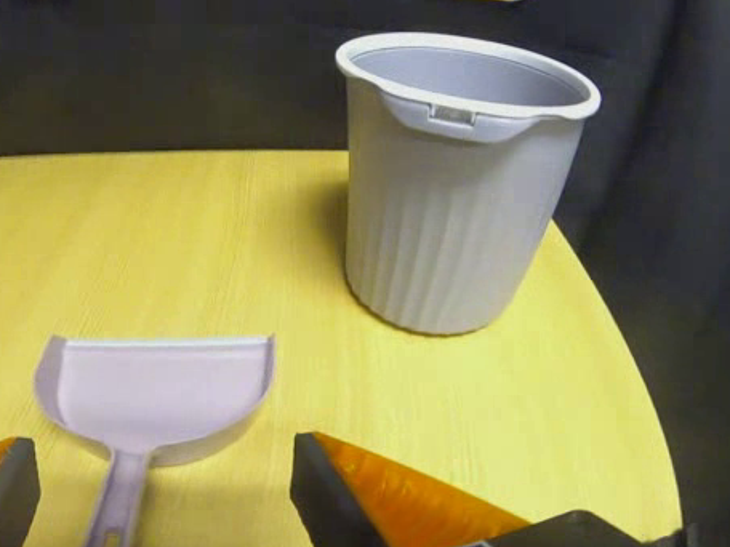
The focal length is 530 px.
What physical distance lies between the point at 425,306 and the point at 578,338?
0.189 meters

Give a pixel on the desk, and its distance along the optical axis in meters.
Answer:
(156, 232), 0.556 meters

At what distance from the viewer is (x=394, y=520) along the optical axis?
10.8 centimetres

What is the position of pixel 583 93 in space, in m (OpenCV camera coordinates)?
(0.193, -0.150, 0.372)

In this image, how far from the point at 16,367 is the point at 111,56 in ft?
1.457

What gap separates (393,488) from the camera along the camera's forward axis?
123 mm

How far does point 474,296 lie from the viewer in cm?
45.0

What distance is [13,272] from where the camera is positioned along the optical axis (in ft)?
1.521

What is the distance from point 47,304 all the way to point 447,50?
1.630 ft

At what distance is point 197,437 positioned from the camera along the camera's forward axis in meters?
0.330

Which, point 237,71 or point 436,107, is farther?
point 237,71

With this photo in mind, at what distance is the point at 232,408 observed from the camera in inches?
15.01

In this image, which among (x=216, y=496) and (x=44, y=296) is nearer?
(x=216, y=496)

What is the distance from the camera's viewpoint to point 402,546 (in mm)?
97

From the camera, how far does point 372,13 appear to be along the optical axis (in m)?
0.553

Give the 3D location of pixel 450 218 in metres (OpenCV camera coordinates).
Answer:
(0.066, -0.045, 0.385)

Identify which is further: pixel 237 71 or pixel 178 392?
pixel 237 71

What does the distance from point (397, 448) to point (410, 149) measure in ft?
0.816
